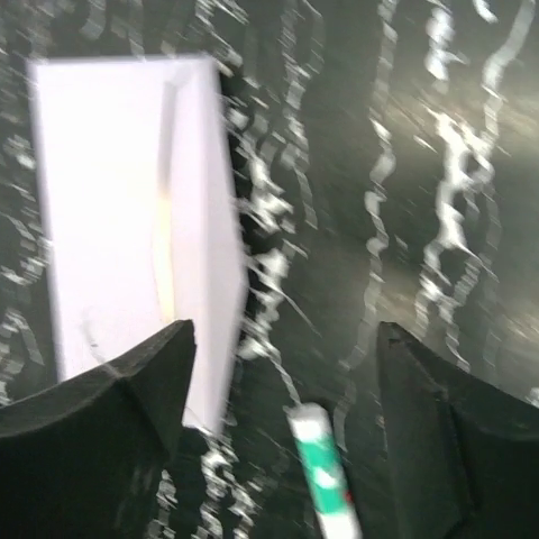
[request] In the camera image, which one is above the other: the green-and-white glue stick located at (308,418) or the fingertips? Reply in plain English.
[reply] The fingertips appear above the green-and-white glue stick located at (308,418) in the camera image.
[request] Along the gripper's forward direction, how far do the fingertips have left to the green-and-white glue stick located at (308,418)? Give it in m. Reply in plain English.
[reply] Around 0.030 metres to go.
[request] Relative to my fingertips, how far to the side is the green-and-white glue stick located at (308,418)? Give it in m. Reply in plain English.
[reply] Roughly 0.009 metres to the right.
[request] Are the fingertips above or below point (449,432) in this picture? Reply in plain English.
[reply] The fingertips appear above point (449,432) in the picture.
